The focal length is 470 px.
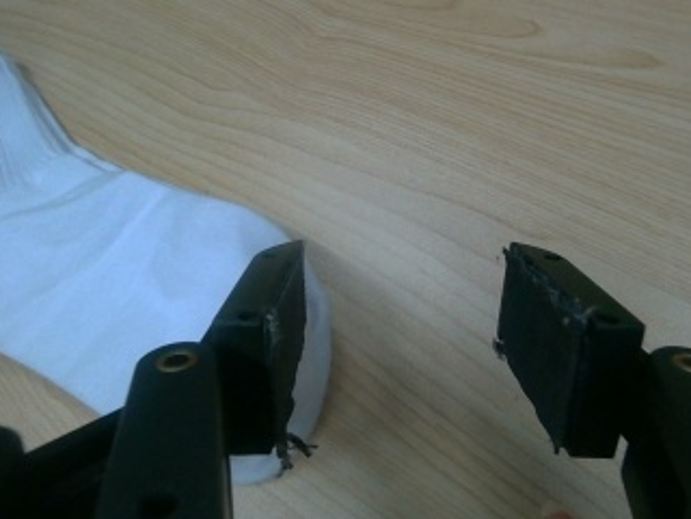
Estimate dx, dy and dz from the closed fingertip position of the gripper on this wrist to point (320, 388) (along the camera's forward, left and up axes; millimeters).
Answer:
(39, 20, -35)

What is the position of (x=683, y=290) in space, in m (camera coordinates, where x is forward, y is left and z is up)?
(0.144, -0.106, -0.010)

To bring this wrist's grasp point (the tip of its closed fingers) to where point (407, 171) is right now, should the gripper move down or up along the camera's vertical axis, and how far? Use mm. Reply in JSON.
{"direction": "up", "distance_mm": 41}

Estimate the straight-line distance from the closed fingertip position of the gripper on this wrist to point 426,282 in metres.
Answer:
0.051

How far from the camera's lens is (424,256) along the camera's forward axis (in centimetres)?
16.5

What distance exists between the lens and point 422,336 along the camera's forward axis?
0.501ft

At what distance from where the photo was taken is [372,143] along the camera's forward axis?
19.2 centimetres

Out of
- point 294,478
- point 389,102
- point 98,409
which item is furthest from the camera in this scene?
point 389,102

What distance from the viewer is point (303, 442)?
0.143 meters

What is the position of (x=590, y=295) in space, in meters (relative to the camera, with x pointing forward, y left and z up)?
(0.076, -0.040, -0.006)

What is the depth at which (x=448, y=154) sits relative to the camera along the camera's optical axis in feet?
0.601

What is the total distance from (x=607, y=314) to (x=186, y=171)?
178mm

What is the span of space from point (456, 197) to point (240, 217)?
0.274 feet

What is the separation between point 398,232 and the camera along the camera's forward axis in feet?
0.564

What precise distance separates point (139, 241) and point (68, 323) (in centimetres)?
4.0

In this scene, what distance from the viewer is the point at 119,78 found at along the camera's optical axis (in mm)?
242

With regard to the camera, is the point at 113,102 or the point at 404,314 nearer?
the point at 404,314

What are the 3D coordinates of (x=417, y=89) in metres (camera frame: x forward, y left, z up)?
(0.202, -0.031, 0.073)

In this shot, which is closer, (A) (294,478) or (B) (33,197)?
(A) (294,478)

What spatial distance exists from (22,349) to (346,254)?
126 millimetres

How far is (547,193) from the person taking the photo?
0.549ft

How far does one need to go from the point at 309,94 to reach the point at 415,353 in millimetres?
127

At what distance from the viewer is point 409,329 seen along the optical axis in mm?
155

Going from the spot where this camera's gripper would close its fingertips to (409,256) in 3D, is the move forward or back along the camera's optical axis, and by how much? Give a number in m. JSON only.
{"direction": "forward", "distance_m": 0.054}

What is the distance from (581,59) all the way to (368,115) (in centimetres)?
9.2

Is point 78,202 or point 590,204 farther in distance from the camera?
point 78,202

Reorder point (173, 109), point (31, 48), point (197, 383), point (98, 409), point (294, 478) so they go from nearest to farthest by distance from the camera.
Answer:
point (197, 383)
point (294, 478)
point (98, 409)
point (173, 109)
point (31, 48)
